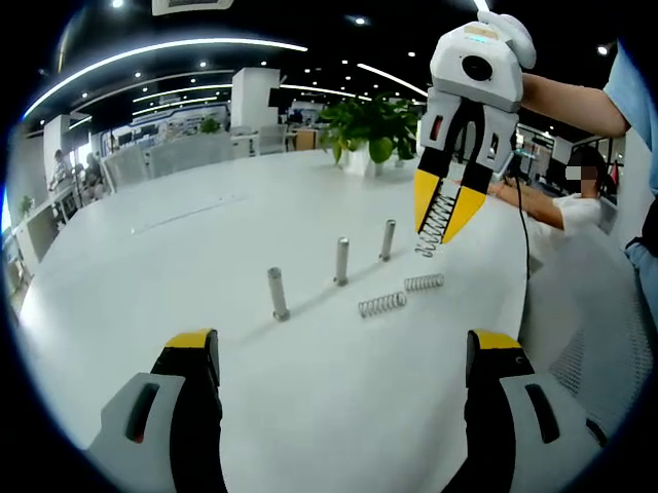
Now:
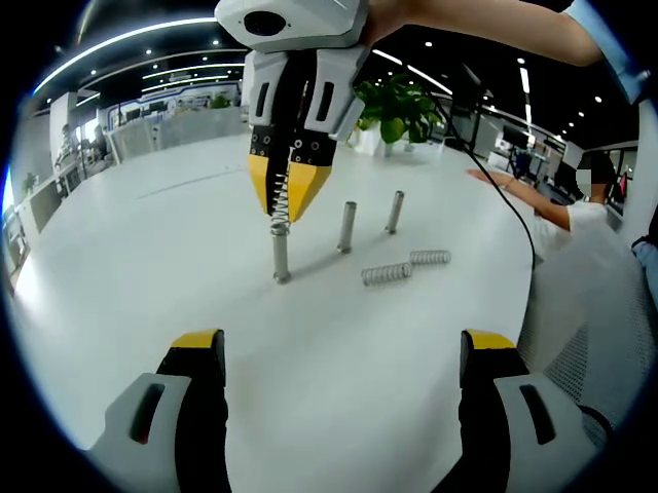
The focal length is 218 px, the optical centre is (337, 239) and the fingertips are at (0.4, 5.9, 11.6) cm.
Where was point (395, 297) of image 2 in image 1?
[391, 326]
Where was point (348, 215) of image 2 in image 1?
[341, 251]
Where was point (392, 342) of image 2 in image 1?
[390, 370]
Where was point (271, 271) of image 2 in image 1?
[271, 310]
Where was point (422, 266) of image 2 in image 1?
[416, 292]
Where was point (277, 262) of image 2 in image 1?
[275, 302]
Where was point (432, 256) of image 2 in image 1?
[425, 281]
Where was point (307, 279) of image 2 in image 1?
[306, 315]
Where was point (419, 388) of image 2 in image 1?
[420, 406]
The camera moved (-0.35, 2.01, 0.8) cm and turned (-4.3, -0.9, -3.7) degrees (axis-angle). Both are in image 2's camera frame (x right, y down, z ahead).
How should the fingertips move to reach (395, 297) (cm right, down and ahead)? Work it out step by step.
In image 1: (391, 326)
Lens distortion: too large to triangulate
Depth by eye ~ 20.1 cm
Right of the camera ~ 5.6 cm
Down from the camera ~ 5.6 cm
From the fingertips = (right, down, depth) - fingertips = (5.6, 5.6, 20.1) - (0.4, 5.9, 11.6) = (5.2, -0.3, 8.5) cm
If I closed now, would that point be between the fingertips? no
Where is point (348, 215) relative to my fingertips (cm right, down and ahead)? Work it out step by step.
In image 1: (341, 251)
Lens distortion: small
With the camera's turn undone = (341, 251) rotated by (4.3, 0.9, 3.7) degrees = (344, 235)
Shift in y = 235 - 215 = 20 px
Pixels from centre = 235 - 239 = -4 px
Depth = (focal length * move down - pixels from centre * move ahead) / shift = (218 * 2.01 - (-4) * 0.8) / 20 = (438.18 - (-3.2)) / 20 = 441.38 / 20 = 22.1 cm
Right of the camera = (x - centre x) * depth / focal length = (348 - 337) * 22.1 / 218 = 1.1 cm
Down from the camera = (y - centre y) * depth / focal length = (215 - 239) * 22.1 / 218 = -2.4 cm
From the fingertips = (right, down, depth) - fingertips = (1.1, -2.4, 22.1) - (0.4, 5.9, 11.6) = (0.7, -8.3, 10.5) cm
If I closed now, would that point be between the fingertips? no
